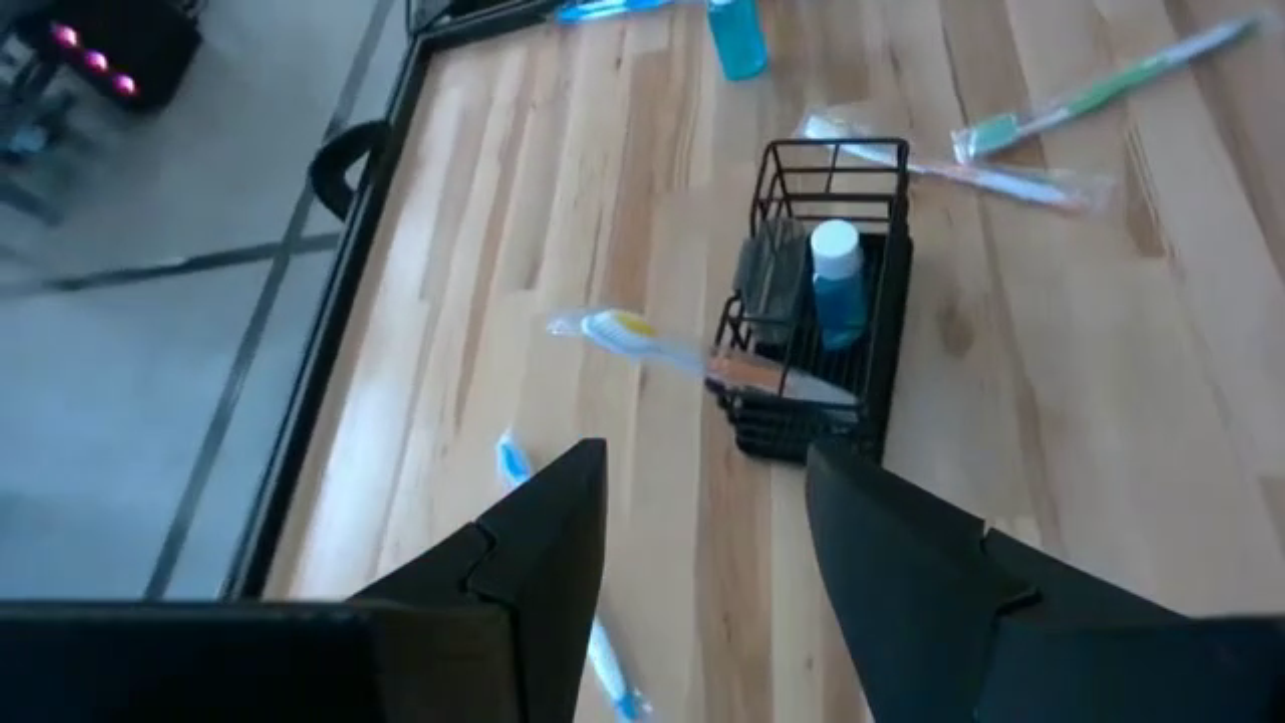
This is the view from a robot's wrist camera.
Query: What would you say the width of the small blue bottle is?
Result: 1.0 inches
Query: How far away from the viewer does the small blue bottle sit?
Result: 13.0 inches
